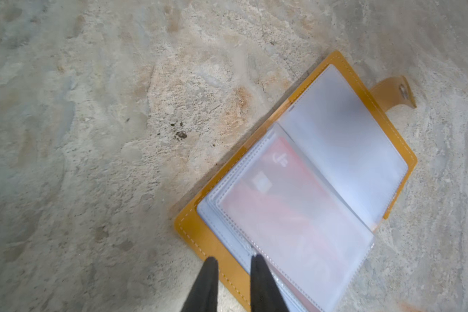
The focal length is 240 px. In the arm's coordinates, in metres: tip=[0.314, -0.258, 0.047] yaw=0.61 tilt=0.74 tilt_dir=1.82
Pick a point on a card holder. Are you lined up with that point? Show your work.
Card holder: pixel (193, 234)
Spot straight below the gripper: (211, 248)
Offset right in the image ≈ -0.009 m
Offset up in the image ≈ 0.008 m
Image right, in the arm's axes = (cos(yaw), sin(yaw)) = (cos(0.61), sin(0.61)) = (0.820, 0.573)
Image up, in the arm's axes = (-sin(yaw), cos(yaw)) = (-0.573, 0.820)
Move = offset right × image right + offset up × image up = -0.009 × (0.820, 0.573) + 0.008 × (-0.573, 0.820) = (-0.012, 0.001) m
Goal = tip + move = (0.314, -0.258) + (-0.012, 0.001) = (0.302, -0.257) m
Distance to move = √((-0.012)² + 0.001²) = 0.012 m
Lined up (within 0.02 m)? 0.012 < 0.02, so yes
